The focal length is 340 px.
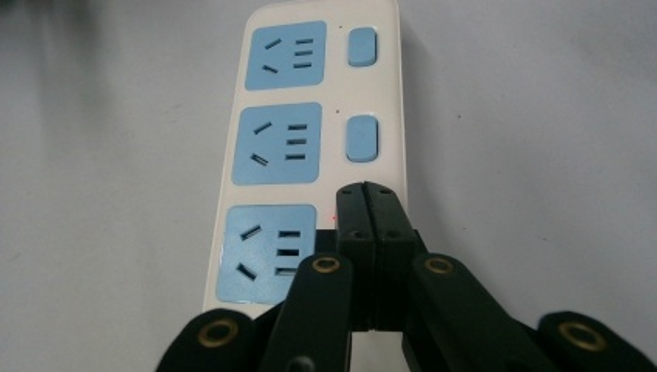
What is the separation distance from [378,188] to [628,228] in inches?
3.94

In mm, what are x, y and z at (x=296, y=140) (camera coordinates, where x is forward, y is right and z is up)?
(128, -12, 18)

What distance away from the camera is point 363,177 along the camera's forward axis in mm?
118

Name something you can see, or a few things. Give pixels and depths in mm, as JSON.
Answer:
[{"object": "power strip", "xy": [302, 140], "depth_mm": 128}]

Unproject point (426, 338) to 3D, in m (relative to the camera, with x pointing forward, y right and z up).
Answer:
(0.063, 0.019, -0.029)

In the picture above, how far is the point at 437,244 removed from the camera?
13.4 centimetres

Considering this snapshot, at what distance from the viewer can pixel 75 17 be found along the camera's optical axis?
229 millimetres

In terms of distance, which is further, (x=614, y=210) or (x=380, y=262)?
(x=614, y=210)

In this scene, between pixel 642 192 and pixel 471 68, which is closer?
pixel 642 192

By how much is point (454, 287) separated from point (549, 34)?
0.15m

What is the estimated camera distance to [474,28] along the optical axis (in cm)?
16.5

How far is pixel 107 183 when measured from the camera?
176 millimetres

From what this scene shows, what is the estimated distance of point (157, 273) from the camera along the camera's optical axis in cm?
15.3

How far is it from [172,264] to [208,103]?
0.280ft

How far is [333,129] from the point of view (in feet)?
0.41

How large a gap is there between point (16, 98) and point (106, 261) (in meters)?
0.14

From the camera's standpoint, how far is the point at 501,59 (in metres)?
0.16
